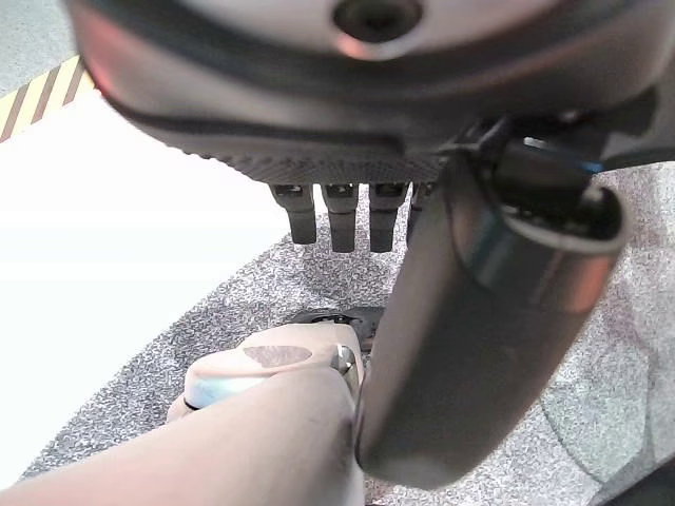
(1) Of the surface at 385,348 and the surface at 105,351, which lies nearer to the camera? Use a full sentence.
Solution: Of the surface at 385,348 and the surface at 105,351, the shallower in depth is the surface at 385,348.
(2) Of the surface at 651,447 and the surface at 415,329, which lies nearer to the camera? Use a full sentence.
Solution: Of the surface at 651,447 and the surface at 415,329, the shallower in depth is the surface at 415,329.
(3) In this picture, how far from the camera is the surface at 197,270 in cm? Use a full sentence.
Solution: Relative to the camera, the surface at 197,270 sits at a depth of 48.9 cm.
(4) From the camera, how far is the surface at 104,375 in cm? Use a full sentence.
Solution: The range from the camera to the surface at 104,375 is 45.9 cm.
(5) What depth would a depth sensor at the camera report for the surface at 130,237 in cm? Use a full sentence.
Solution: The surface at 130,237 is at a depth of 48.7 cm.
